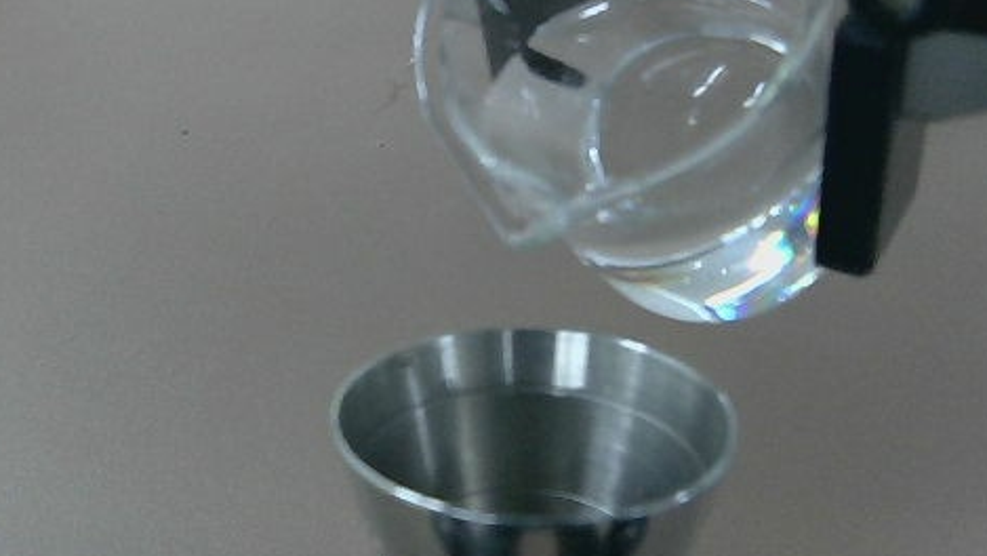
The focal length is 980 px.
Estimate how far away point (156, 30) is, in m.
0.529
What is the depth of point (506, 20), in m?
0.136
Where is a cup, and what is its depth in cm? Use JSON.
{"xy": [623, 22], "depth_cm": 13.6}
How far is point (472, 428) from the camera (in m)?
0.134
